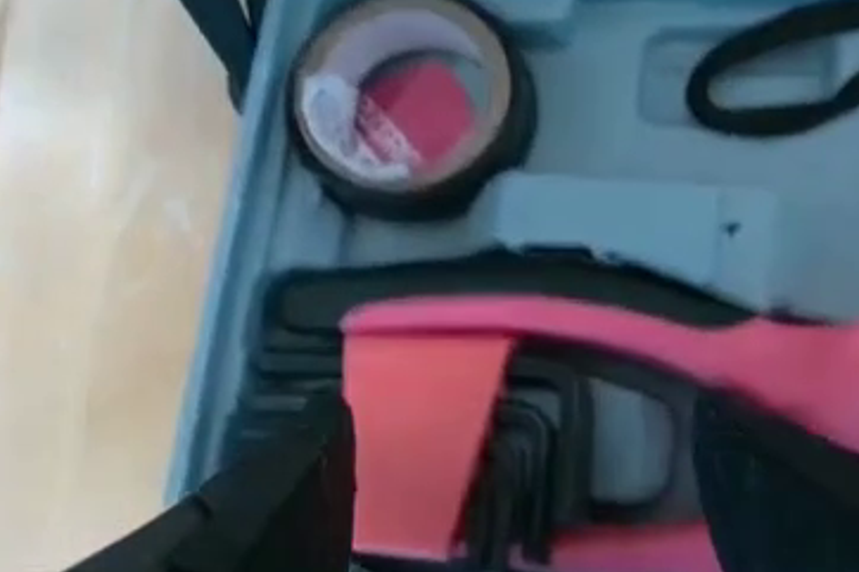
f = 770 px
- In gripper coordinates, how is the tape roll at (399, 24) offset from the fingertips, in centimetres?
= left 2.2, up 5.5 and forward 5.7
